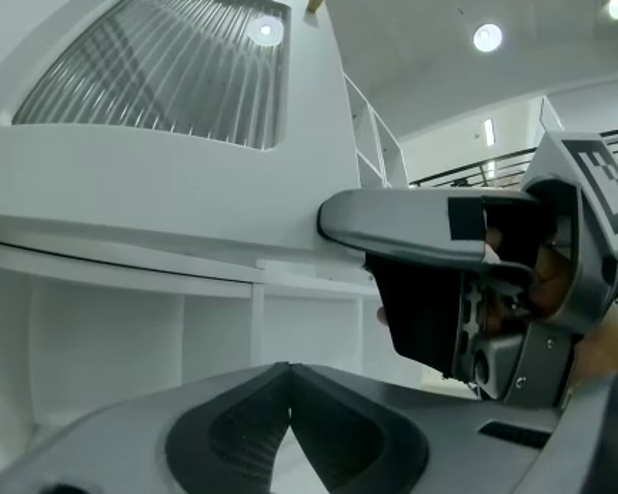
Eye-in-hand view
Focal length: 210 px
Is point (368, 137) further back in the scene than point (92, 290)?
=> yes
Estimate the distance between the camera and point (344, 227).
=> 102 millimetres
Point (370, 373) and point (456, 100): how much farther off is the second one?
=> 2800 millimetres
distance camera point (304, 404)
=> 86 millimetres
Where along the depth axis is point (487, 269), counting from the camera?
=> 81 millimetres
